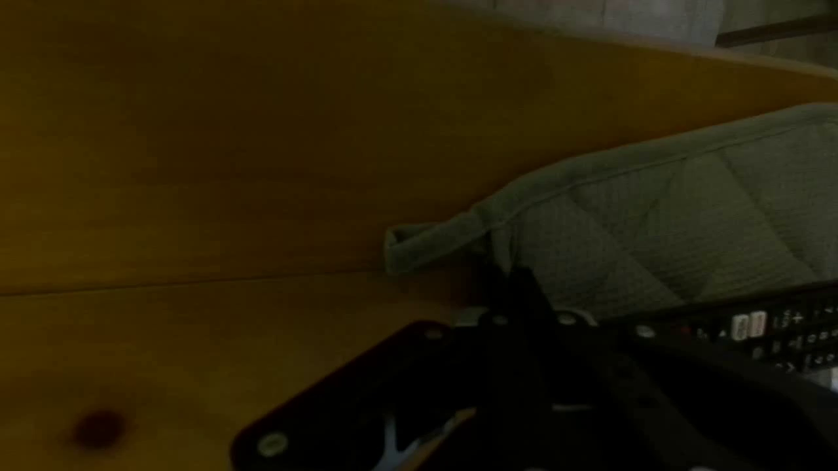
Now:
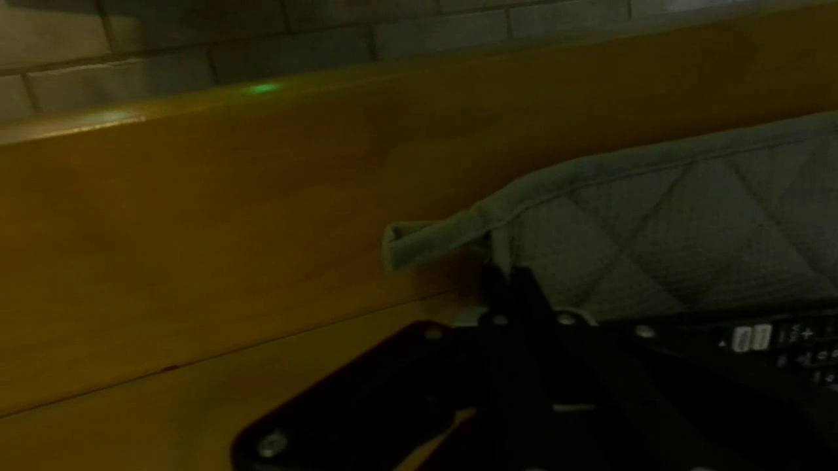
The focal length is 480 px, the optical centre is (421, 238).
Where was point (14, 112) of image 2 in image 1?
out of view
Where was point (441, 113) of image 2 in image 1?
[73, 21]
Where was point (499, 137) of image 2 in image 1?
[174, 82]
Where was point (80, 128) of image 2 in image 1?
out of view
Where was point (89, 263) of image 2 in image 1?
out of view
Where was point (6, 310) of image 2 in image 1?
out of view
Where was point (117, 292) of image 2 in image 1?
out of view
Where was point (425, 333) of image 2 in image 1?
on the gripper
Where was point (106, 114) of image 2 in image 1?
out of view
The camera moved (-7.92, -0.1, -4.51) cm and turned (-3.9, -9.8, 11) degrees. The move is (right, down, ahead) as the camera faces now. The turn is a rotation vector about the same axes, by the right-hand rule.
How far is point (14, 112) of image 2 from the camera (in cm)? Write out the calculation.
Same point in image 1: out of view, so can't triangulate
Estimated depth ≈ 85.4 cm
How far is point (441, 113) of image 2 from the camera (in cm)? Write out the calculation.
Same point in image 1: (73, 21)
Lens distortion: small
Corrected for the turn = (73, 21) rotated by (3.9, 9.8, -11) degrees = (144, 65)
Parallax in x = 144 - 441 = -297 px
Pixels from centre = 144 - 421 = -277 px
Depth = (focal length × move right - pixels from centre × move ahead) / parallax = (480 × (-7.92) - (-277) × (-4.51)) / (-297) = (-3801.6 - 1249.27) / (-297) = -5050.87 / (-297) = 17.0 cm
